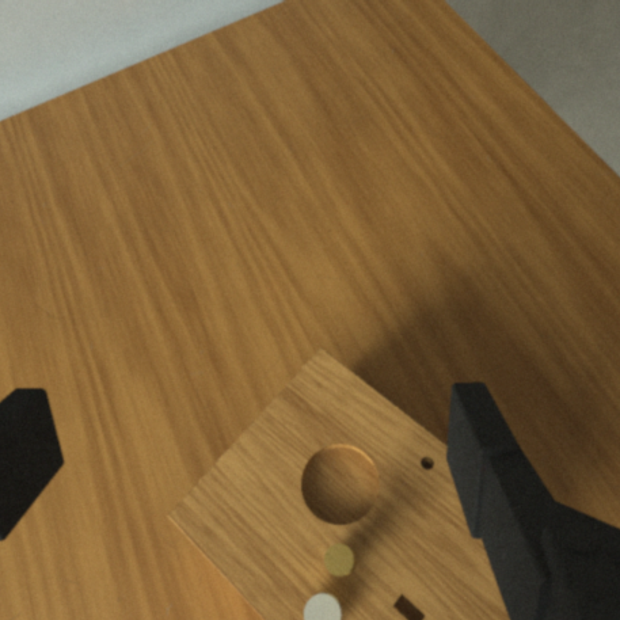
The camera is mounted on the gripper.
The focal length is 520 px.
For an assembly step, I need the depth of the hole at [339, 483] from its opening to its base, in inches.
0.3 inches
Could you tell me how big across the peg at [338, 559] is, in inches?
0.5 inches
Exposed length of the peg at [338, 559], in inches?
1.2 inches
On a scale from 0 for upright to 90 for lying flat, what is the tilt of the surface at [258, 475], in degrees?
90 deg
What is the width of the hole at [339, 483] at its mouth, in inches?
1.5 inches
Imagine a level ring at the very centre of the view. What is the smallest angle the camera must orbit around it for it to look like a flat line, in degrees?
63 deg
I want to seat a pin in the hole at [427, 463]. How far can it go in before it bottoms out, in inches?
0.5 inches
